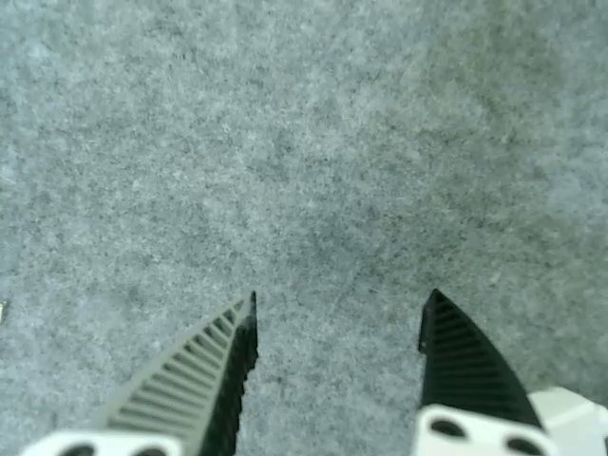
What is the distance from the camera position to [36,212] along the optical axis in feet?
0.52

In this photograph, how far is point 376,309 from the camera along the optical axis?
0.540 feet

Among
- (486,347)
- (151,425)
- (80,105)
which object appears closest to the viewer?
(151,425)

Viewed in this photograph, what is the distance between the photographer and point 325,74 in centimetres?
15.7

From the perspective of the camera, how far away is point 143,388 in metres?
0.09

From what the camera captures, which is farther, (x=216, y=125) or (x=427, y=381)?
(x=216, y=125)

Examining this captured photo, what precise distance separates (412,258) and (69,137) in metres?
0.13

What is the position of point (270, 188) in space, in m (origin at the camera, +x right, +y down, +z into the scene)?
(-0.012, -0.015, 0.159)

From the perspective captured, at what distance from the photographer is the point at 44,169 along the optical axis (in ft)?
0.51

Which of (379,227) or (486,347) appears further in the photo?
(379,227)

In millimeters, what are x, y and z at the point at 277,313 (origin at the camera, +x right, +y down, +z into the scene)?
(-9, 32, 163)

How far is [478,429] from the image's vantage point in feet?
0.24

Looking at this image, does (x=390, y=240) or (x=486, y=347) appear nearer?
(x=486, y=347)

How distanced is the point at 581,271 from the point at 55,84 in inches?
8.23

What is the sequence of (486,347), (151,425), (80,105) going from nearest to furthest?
1. (151,425)
2. (486,347)
3. (80,105)

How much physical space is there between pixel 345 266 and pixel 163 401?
3.66 inches

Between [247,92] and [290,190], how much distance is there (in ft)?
0.13

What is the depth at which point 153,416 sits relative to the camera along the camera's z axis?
7.9 cm

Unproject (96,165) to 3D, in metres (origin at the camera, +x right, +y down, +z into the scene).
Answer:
(-0.075, -0.023, 0.157)

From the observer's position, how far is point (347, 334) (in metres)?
0.17

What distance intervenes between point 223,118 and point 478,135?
0.10 metres

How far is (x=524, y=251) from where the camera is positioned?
16.5cm

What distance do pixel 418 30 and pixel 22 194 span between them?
15.6cm
